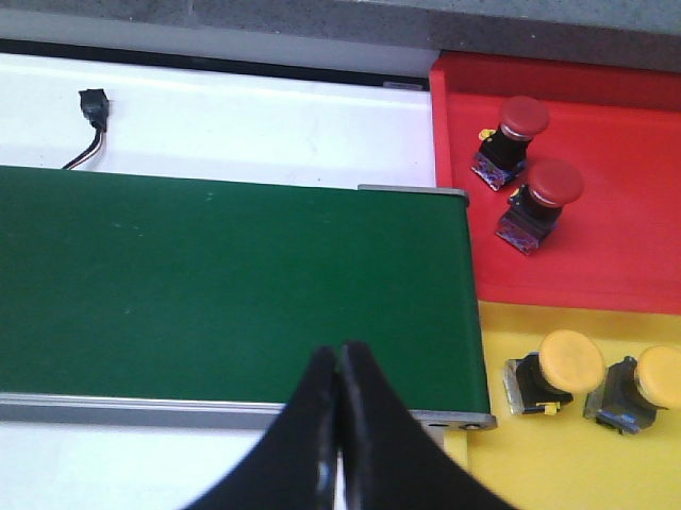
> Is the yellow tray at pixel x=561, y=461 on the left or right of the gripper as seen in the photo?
Right, as far as I can tell.
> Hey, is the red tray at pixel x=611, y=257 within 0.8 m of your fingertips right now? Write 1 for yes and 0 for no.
1
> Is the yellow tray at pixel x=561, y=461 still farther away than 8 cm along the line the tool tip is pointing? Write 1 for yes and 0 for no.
1
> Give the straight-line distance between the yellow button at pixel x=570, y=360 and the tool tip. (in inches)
About 9.0 in straight-line.
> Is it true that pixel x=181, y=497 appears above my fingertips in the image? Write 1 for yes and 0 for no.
0.
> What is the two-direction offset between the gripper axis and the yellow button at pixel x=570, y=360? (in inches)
It's 5.1 in right and 3.9 in down.
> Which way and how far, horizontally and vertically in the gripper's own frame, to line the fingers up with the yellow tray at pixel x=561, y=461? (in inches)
Move the gripper 5.6 in right and 7.2 in down.
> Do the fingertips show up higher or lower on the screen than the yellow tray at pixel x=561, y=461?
In the photo, the fingertips appear higher than the yellow tray at pixel x=561, y=461.
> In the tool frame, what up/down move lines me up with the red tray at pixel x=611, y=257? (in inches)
The gripper's vertical error to the red tray at pixel x=611, y=257, expressed in its own frame, is 3.5 in down.
